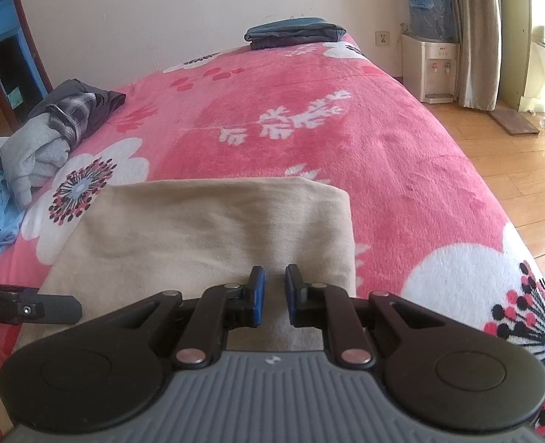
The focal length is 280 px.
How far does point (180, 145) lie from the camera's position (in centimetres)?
35.9

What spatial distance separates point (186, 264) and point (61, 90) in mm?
622

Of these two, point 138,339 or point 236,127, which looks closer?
point 138,339

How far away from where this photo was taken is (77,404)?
36 mm

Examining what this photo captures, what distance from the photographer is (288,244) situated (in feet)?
0.536

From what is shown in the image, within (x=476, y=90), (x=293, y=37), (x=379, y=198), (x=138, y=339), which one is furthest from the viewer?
(x=476, y=90)

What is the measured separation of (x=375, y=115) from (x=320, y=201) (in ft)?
0.643

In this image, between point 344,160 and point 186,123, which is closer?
point 344,160

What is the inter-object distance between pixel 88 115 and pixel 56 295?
495 mm

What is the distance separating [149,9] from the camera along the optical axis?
1.178 meters

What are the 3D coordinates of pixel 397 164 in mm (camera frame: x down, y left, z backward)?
(-55, -122, -245)

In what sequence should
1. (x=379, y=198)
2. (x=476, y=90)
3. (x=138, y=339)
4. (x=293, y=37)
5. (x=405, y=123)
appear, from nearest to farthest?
(x=138, y=339) → (x=379, y=198) → (x=405, y=123) → (x=293, y=37) → (x=476, y=90)

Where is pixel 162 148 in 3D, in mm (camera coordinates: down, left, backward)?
(-105, 158, -367)

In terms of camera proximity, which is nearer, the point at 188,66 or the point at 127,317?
the point at 127,317

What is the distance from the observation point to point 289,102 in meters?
0.374

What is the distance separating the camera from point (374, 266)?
0.585ft

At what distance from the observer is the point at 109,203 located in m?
0.206

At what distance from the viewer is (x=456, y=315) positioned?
0.466 feet

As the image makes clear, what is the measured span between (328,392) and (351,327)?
26mm

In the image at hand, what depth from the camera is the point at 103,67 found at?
1.439 metres

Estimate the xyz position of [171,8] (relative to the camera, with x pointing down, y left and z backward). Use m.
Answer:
(-1.250, 0.597, -1.188)

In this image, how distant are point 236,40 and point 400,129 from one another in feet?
4.837

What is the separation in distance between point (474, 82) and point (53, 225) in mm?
1696
